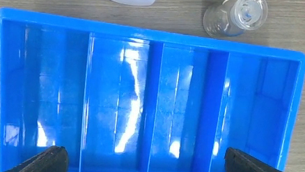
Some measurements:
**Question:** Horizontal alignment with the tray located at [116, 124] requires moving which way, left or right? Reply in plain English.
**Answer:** Hmm, left.

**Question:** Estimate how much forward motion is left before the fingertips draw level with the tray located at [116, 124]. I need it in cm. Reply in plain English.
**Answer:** Around 15.8cm to go.

